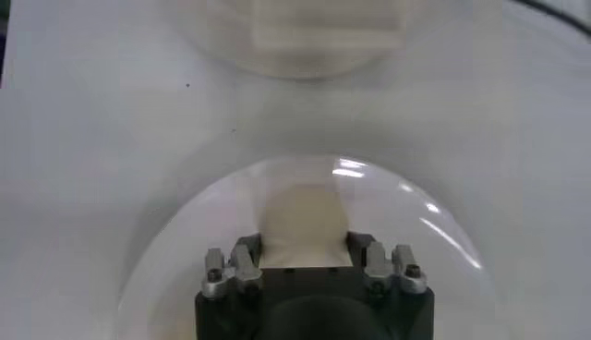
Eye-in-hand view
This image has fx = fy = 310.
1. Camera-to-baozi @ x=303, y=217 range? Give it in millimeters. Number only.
237
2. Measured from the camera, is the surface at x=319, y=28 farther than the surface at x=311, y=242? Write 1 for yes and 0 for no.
1
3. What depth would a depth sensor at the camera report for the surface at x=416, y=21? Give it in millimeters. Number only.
314
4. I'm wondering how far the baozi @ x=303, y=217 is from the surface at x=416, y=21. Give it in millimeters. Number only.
239
